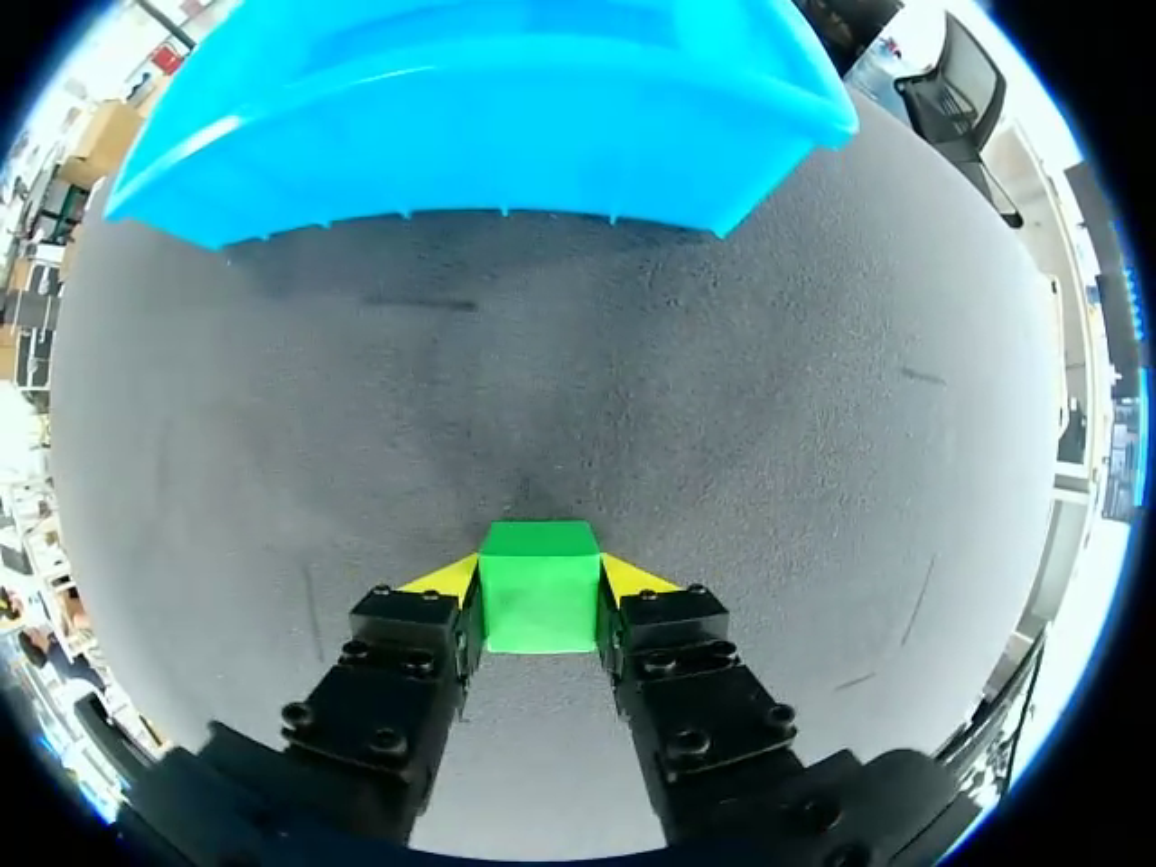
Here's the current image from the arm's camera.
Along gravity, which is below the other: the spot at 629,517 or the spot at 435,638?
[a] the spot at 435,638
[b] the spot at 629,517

[b]

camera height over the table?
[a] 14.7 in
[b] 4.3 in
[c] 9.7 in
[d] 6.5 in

[b]

